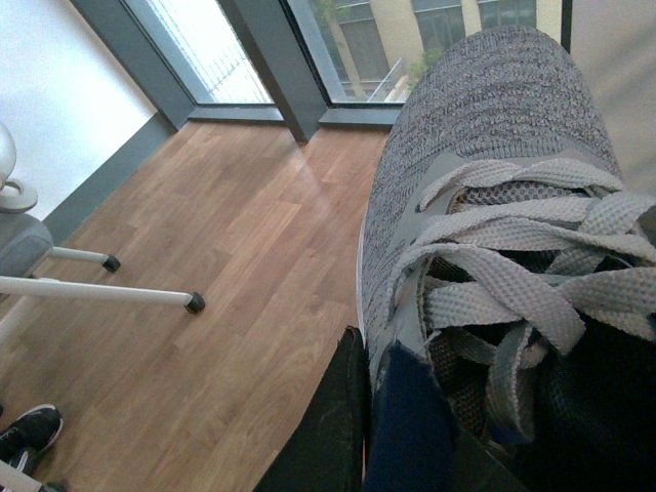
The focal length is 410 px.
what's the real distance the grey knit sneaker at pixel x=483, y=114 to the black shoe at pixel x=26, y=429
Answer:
47.6 in
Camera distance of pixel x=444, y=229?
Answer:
3.1 in
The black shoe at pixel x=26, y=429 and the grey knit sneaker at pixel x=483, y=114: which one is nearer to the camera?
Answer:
The grey knit sneaker
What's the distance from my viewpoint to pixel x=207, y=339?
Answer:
38.1 in
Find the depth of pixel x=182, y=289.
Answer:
44.0 in
